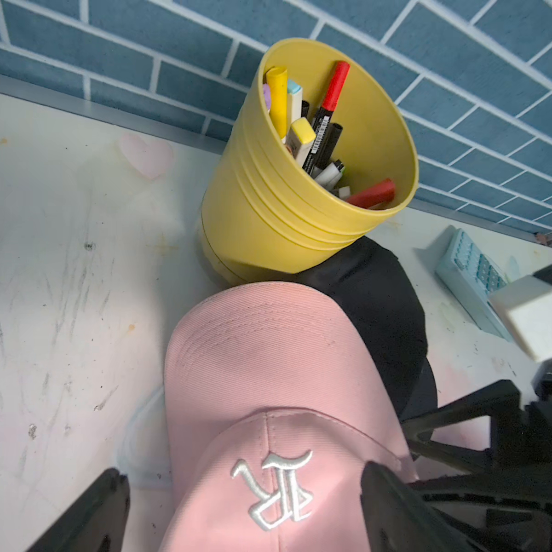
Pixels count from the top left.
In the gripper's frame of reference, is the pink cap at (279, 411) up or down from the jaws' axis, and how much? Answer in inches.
down 1.9 inches
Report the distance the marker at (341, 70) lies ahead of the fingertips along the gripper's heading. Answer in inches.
7.4 inches
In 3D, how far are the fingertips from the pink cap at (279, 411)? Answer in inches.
3.4 inches
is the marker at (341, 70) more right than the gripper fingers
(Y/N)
Y
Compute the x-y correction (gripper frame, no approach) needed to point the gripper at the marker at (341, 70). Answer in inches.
right 2.6 inches; up 4.8 inches
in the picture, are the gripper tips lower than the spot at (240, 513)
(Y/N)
N
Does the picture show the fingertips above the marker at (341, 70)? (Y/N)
N
